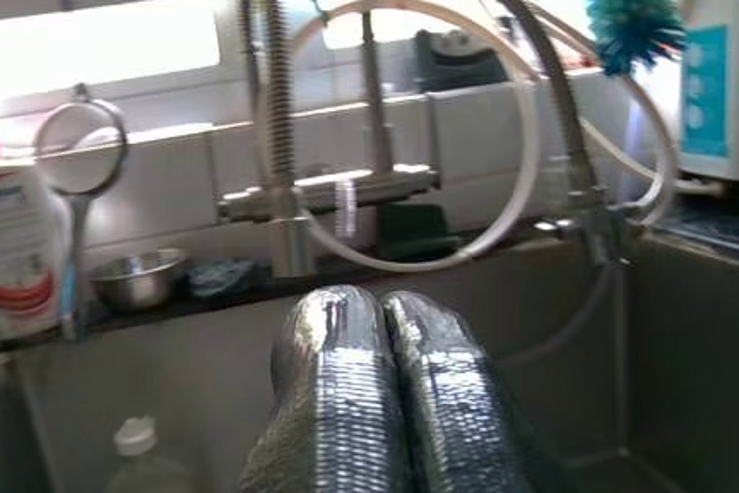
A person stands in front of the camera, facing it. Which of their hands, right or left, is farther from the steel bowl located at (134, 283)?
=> Left
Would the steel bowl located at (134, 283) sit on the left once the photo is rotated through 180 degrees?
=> No
